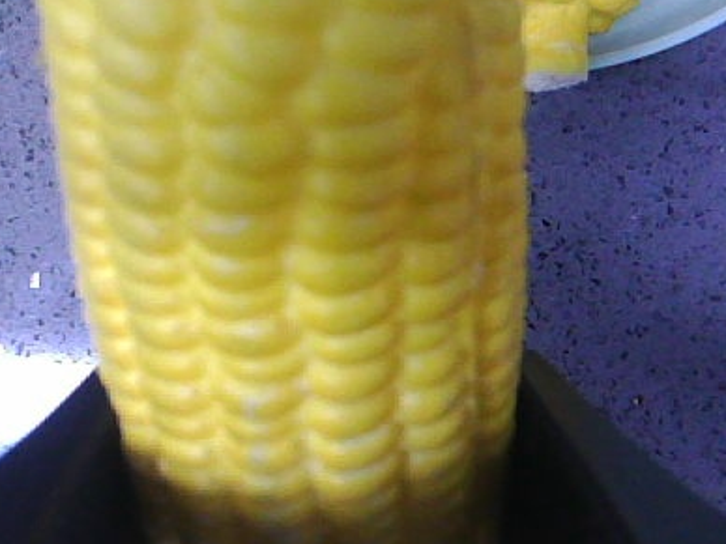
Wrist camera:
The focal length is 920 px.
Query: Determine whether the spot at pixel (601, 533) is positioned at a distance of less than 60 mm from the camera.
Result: no
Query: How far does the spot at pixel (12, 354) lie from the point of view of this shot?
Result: 239 mm
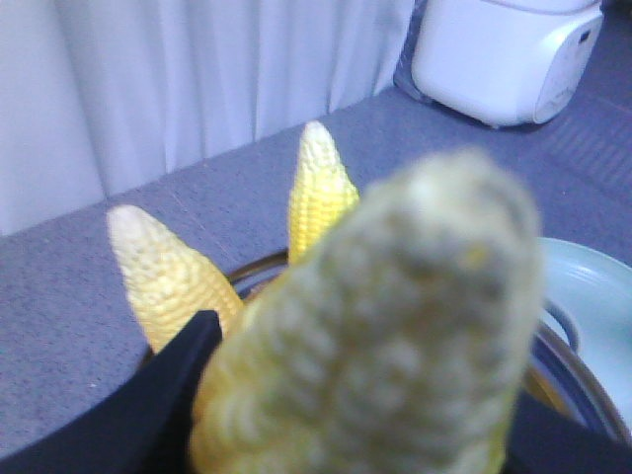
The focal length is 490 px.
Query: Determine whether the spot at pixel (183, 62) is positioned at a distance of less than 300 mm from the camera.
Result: no
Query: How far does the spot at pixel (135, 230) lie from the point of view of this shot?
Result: 190 mm
